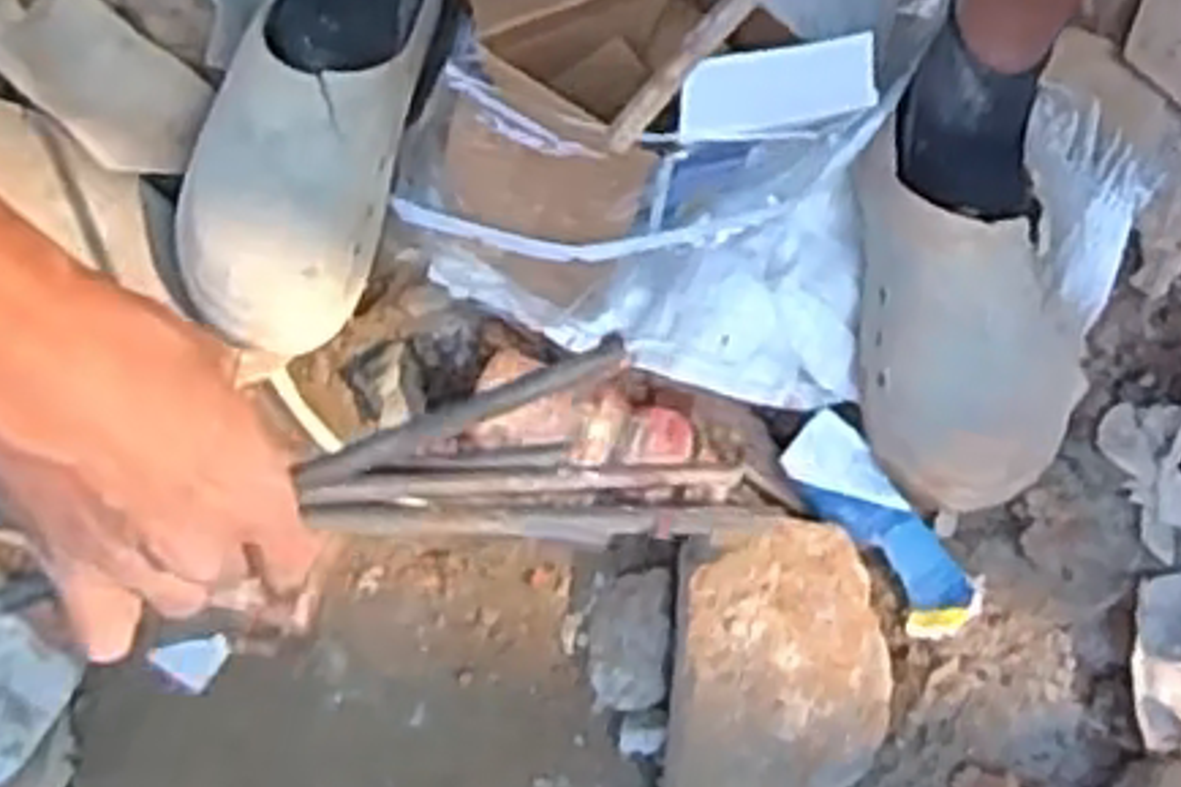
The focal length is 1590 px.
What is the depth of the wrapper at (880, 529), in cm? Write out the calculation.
Edges: (800, 428), (959, 632)
Real size: about 14.6 cm
Apparent size = sqrt((959 - 800)^2 + (632 - 428)^2) = 259 px
Depth = focal length * real size / apparent size = 1590 * 14.6 / 259 = 89.6 cm
